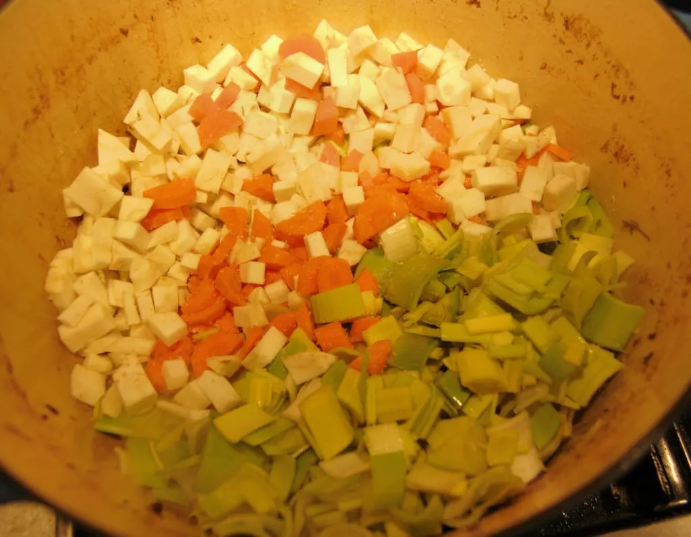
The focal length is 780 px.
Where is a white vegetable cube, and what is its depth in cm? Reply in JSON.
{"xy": [93, 193], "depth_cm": 30.4}
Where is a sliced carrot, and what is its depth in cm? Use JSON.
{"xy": [172, 194], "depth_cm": 31.7}
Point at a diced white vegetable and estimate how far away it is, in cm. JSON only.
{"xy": [265, 349], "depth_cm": 28.9}
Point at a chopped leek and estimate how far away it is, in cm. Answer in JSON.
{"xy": [338, 304], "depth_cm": 29.3}
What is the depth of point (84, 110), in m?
0.313
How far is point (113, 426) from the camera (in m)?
0.276
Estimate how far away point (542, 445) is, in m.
0.261
